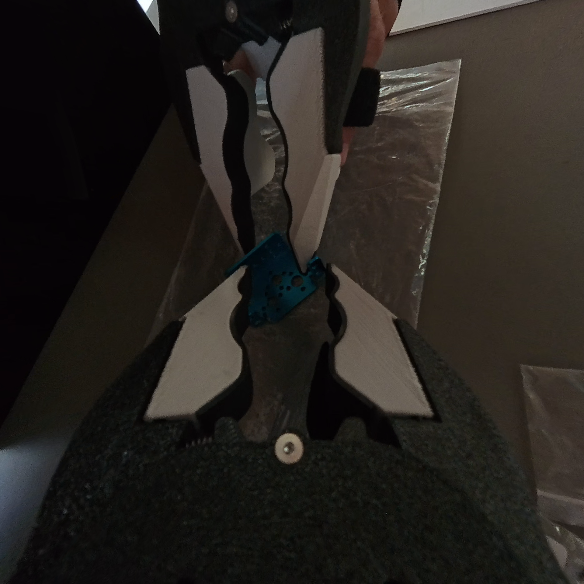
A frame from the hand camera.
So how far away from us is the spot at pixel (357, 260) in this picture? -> 6.0 inches
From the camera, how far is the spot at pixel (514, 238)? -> 5.1 inches
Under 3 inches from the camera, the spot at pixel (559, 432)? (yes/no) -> no
